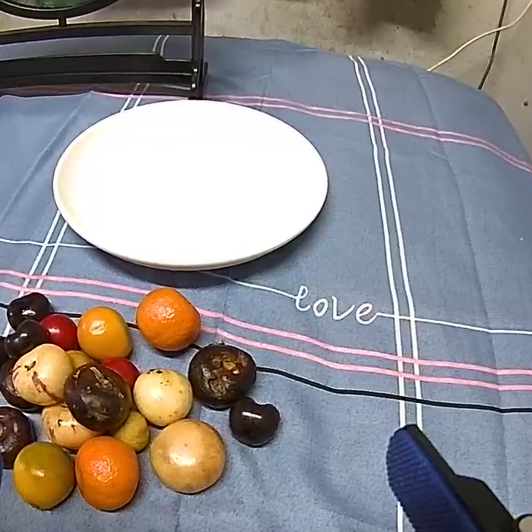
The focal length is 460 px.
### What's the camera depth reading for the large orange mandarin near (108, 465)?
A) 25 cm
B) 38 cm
A

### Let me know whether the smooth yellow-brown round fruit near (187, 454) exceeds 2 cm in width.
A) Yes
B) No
A

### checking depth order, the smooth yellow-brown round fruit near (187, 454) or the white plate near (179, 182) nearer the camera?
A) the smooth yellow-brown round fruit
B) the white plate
A

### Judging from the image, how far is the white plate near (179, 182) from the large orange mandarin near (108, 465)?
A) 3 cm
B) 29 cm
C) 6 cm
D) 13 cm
B

